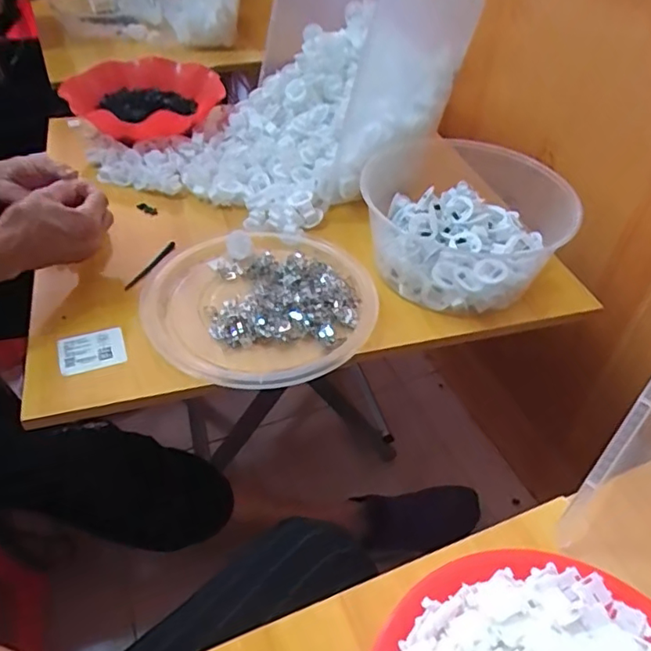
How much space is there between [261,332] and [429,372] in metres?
0.693

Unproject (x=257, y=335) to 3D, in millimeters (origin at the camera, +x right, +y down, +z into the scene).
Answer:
(-68, 10, 562)

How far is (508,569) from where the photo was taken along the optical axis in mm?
384

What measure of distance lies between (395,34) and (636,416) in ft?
1.662

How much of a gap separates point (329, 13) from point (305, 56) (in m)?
0.195

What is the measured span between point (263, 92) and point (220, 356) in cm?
55.9

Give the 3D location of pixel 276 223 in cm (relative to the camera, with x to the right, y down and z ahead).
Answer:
(-6.1, -12.7, 69.7)

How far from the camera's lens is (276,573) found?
0.430 m

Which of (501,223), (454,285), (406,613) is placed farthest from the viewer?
(501,223)

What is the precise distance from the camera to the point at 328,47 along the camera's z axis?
33.35 inches

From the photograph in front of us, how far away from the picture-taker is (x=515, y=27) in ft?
2.765

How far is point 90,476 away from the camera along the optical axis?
0.670 meters

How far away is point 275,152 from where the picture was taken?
31.60 inches

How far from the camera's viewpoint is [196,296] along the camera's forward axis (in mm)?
610

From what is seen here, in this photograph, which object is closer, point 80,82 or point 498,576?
point 498,576

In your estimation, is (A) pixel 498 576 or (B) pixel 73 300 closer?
(A) pixel 498 576

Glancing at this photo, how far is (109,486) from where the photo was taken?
0.682 meters

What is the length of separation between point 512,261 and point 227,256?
0.317 meters

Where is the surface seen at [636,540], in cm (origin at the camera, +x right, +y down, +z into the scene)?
(23.8, 16.4, 42.9)

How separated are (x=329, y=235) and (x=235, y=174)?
16.2 centimetres

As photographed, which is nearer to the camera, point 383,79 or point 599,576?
point 599,576

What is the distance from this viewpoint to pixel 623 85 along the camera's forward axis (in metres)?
0.673

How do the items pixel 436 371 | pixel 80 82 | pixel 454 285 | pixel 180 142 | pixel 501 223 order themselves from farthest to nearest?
1. pixel 436 371
2. pixel 80 82
3. pixel 180 142
4. pixel 501 223
5. pixel 454 285
